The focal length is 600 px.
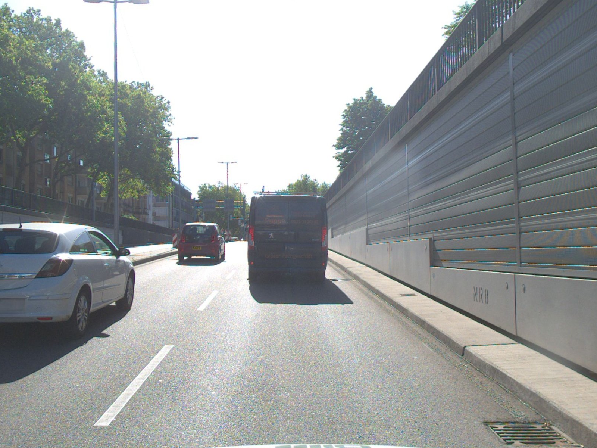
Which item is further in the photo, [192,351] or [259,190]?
[259,190]

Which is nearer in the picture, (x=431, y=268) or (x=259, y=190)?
(x=431, y=268)

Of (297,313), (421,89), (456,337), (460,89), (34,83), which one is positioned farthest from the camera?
(34,83)

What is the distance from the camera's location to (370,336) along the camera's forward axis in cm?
824

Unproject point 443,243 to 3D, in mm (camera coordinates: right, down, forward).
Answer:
(2535, 317, 10533)

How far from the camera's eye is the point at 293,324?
29.9ft

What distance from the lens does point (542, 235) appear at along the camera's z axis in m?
6.66

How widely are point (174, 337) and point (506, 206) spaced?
4.57m

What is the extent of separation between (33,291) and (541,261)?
561 centimetres

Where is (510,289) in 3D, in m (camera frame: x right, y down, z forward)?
(2.61, 0.76, 7.43)

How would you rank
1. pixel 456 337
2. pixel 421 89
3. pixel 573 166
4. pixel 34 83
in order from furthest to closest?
pixel 34 83
pixel 421 89
pixel 456 337
pixel 573 166

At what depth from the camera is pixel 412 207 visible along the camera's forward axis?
508 inches

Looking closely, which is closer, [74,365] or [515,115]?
[74,365]

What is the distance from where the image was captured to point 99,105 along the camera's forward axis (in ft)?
176

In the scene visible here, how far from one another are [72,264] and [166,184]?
243 ft

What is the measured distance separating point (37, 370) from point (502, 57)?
21.1 feet

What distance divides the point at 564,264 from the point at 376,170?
11.4 metres

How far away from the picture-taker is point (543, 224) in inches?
258

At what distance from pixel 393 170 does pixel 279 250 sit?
11.3 feet

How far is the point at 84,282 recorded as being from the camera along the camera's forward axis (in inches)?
303

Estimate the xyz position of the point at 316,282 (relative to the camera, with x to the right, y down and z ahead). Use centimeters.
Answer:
(47, 147, 1581)

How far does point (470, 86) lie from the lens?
8846 millimetres

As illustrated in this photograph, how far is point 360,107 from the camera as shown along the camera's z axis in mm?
66843
